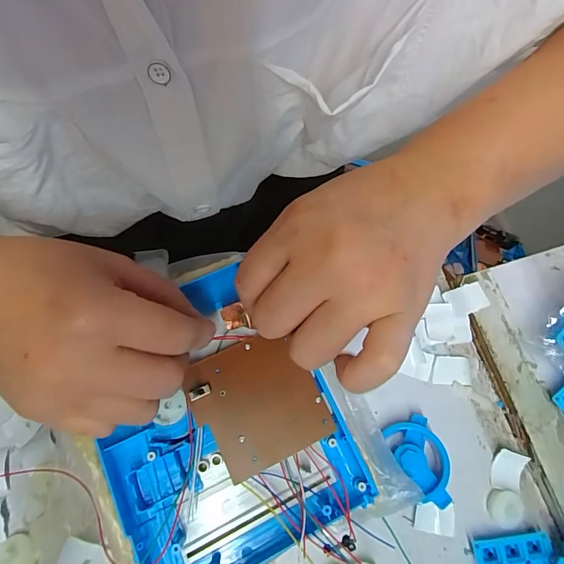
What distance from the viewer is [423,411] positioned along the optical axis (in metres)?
0.281

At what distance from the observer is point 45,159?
7.94 inches

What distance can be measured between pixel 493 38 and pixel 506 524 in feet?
0.989

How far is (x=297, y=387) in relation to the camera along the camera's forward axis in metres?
0.241

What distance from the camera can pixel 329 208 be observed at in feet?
0.576

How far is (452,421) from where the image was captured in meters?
0.280

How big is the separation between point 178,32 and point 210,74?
0.073 ft

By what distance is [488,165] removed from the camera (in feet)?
0.636

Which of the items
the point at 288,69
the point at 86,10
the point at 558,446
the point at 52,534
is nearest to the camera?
the point at 86,10

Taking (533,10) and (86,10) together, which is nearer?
(86,10)

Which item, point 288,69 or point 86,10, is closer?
point 86,10

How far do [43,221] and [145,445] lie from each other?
16.0cm

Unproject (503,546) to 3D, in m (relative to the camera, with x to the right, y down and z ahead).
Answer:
(0.143, 0.171, 0.253)

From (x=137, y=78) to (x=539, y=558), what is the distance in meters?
0.369

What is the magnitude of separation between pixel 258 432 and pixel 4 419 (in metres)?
0.174

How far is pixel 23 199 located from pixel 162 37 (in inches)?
4.94

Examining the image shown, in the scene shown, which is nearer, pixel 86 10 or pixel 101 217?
pixel 86 10

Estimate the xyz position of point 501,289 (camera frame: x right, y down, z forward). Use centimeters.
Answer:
(16.7, 0.6, 29.8)

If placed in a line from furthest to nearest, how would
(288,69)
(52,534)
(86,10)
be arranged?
(52,534) > (288,69) > (86,10)

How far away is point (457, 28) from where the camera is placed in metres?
0.231

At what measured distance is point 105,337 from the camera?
16.8cm

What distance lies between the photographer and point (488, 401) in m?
0.285

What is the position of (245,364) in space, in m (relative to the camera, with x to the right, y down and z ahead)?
(-0.022, 0.051, 0.243)
